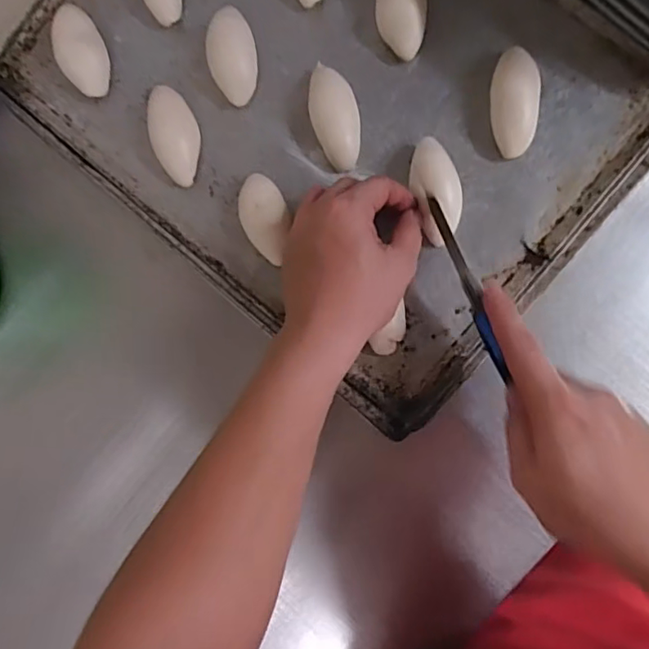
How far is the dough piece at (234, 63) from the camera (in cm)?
43.4
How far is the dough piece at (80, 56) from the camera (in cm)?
44.3
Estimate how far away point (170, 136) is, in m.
0.43
